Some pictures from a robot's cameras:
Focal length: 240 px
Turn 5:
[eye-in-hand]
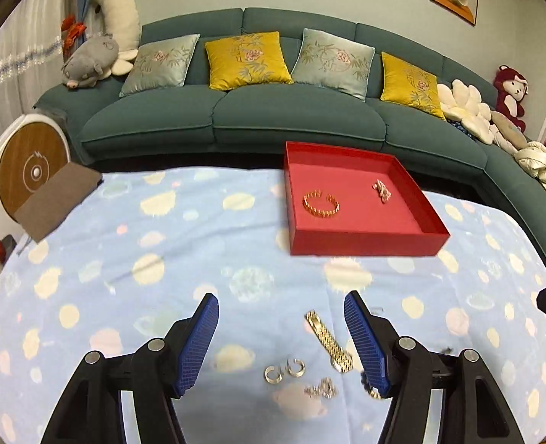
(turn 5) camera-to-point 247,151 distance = 95.1 cm
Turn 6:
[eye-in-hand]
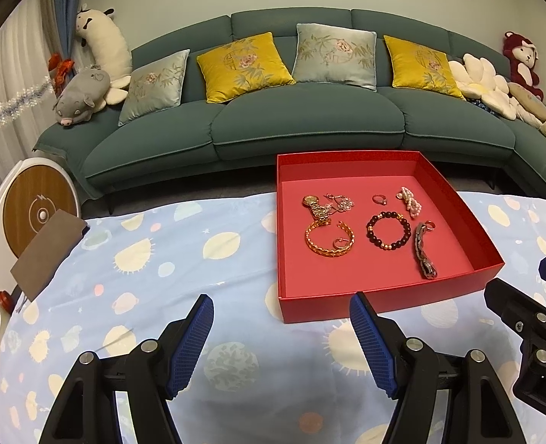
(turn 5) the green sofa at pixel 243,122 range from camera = 84.0 cm
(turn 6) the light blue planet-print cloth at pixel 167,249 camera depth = 29.8 cm
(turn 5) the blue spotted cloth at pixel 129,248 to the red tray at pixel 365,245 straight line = 32.2 cm
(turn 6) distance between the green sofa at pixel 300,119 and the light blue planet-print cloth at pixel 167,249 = 62.9 cm
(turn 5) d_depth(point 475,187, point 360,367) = 77.6 cm
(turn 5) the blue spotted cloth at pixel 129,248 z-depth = 28.9 cm
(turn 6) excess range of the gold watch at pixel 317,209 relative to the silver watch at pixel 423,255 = 7.8 cm
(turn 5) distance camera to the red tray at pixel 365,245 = 28.8 cm
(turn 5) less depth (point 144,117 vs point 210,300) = point 210,300
